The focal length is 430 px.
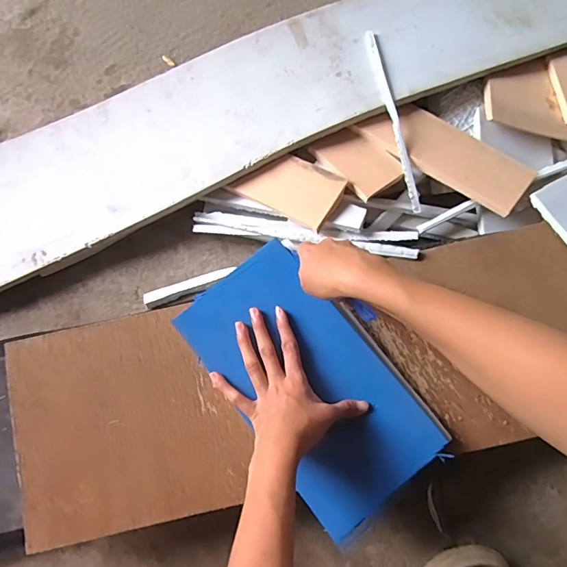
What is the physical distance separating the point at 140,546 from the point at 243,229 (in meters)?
0.399

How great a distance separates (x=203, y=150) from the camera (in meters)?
0.567

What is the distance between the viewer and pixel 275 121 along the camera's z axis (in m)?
0.561

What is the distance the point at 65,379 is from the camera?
0.489 meters

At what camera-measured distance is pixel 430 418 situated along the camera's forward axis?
1.473 feet

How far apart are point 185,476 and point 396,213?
15.57 inches

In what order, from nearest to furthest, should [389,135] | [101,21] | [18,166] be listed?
[389,135] < [18,166] < [101,21]

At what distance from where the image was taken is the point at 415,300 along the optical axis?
319mm

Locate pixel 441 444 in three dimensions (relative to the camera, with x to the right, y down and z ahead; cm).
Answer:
(16.1, 16.4, 44.0)

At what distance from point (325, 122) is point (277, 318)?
0.855 ft

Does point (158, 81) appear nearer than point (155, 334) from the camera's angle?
No

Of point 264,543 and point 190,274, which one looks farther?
point 190,274

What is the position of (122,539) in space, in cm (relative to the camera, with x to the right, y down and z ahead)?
(-19.1, 30.4, 51.2)

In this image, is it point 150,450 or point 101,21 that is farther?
point 101,21

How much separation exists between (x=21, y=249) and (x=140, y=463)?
0.319 metres

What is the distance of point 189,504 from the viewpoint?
18.10 inches

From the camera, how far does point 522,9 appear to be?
616mm

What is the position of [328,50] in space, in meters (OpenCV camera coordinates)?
(0.062, -0.323, 0.598)

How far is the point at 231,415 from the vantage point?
18.81 inches

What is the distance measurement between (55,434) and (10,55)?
57.3 centimetres

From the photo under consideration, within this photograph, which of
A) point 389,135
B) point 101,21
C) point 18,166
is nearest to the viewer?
point 389,135

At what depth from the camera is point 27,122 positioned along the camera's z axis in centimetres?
63.5

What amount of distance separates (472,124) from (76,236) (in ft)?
1.780
